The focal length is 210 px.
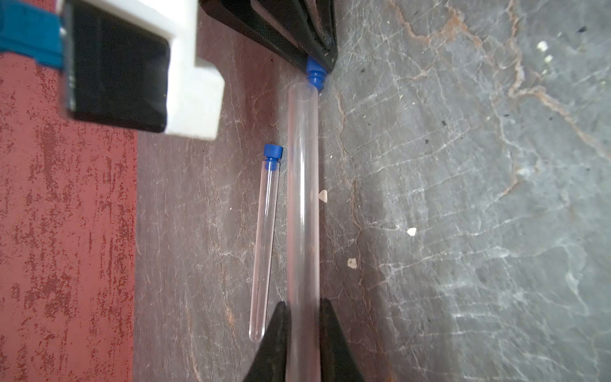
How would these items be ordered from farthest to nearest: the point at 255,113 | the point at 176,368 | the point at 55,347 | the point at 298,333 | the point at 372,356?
the point at 55,347, the point at 176,368, the point at 255,113, the point at 372,356, the point at 298,333

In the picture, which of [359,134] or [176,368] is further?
[176,368]

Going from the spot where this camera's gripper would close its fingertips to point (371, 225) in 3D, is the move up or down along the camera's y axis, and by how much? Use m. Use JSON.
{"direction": "up", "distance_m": 0.029}

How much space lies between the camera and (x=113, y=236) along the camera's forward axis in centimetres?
44.5

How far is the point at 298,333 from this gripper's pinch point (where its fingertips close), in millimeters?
11

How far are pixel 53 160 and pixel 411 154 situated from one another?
573 millimetres

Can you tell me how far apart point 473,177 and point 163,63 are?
0.458 feet

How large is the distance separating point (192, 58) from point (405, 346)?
0.168m

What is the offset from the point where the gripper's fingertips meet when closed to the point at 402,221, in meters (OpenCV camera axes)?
(0.058, -0.033, 0.031)

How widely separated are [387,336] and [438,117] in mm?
123

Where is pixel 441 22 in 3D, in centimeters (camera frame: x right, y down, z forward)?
(7.5, -8.6, 11.8)

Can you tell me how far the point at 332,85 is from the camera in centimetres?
16.0

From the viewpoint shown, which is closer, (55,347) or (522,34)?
(522,34)

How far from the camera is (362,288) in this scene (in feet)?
0.461

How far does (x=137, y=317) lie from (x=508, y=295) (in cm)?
56.8

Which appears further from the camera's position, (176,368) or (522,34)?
(176,368)

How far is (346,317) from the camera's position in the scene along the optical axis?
14.7cm

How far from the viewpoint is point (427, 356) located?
116 millimetres

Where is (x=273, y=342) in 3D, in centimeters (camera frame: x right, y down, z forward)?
(-1.0, 4.7, 7.1)

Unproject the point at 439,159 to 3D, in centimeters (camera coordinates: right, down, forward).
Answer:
(7.3, -1.5, 11.6)

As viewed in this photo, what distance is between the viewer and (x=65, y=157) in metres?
0.393

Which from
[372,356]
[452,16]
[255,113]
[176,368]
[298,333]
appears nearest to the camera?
[298,333]

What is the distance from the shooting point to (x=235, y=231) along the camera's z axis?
0.755 feet

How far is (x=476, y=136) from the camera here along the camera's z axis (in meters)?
0.107

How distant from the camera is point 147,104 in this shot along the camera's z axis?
0.068m

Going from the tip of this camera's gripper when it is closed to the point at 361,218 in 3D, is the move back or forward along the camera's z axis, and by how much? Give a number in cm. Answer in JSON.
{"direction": "forward", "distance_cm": 4.7}

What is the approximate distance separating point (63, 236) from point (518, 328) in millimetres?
606
